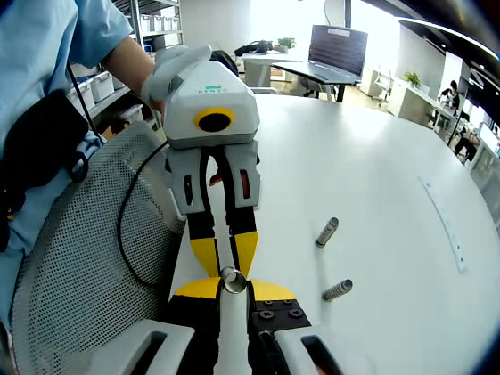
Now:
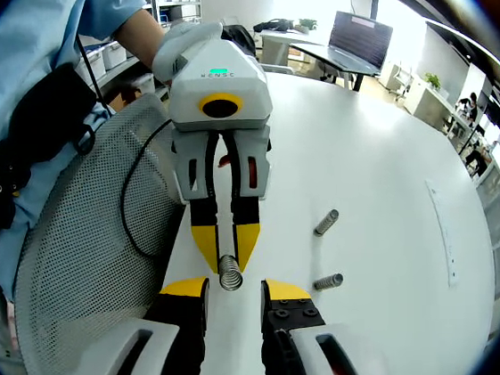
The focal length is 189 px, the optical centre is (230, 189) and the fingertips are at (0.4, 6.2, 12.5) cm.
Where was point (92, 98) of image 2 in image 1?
[84, 125]
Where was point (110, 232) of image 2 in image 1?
[108, 260]
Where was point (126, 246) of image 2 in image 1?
[125, 275]
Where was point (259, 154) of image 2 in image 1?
[250, 167]
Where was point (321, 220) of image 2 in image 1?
[321, 230]
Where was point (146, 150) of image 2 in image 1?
[139, 177]
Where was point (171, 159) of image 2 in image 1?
[165, 182]
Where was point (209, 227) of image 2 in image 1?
[207, 240]
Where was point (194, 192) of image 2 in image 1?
[191, 207]
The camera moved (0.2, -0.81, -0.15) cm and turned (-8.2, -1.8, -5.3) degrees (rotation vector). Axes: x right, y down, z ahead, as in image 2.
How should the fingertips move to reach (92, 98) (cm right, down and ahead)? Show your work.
In image 1: (84, 125)
Lens distortion: too large to triangulate
Estimated depth ~ 17.5 cm
Right of the camera ~ -17.9 cm
Down from the camera ~ -11.8 cm
From the fingertips = (right, down, depth) - fingertips = (-17.9, -11.8, 17.5) - (0.4, 6.2, 12.5) = (-18.3, -18.0, 5.0) cm
Between the fingers? no
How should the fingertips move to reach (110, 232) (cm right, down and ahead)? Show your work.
In image 1: (108, 260)
Lens distortion: too large to triangulate
Estimated depth ~ 20.7 cm
Right of the camera ~ -15.6 cm
Down from the camera ~ 5.6 cm
From the fingertips = (right, down, depth) - fingertips = (-15.6, 5.6, 20.7) - (0.4, 6.2, 12.5) = (-16.0, -0.6, 8.2) cm
Between the fingers? no
